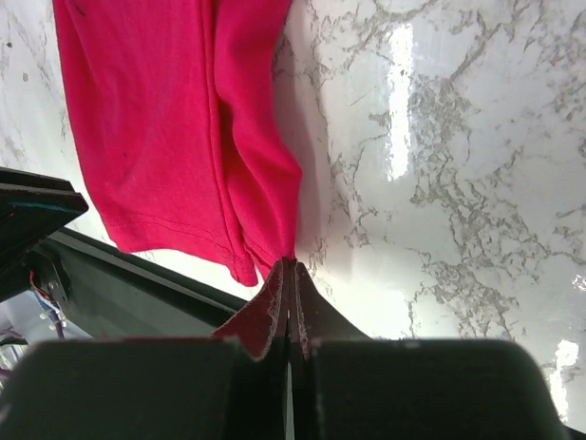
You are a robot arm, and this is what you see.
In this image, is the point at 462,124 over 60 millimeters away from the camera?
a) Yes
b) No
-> a) Yes
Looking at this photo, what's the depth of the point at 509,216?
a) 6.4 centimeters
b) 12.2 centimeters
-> b) 12.2 centimeters
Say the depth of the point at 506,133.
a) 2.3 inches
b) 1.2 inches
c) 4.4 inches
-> c) 4.4 inches
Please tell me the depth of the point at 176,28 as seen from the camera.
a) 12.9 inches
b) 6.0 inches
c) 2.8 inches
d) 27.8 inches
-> b) 6.0 inches
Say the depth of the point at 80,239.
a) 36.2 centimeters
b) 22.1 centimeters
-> a) 36.2 centimeters
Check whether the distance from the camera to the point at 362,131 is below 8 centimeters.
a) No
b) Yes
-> a) No
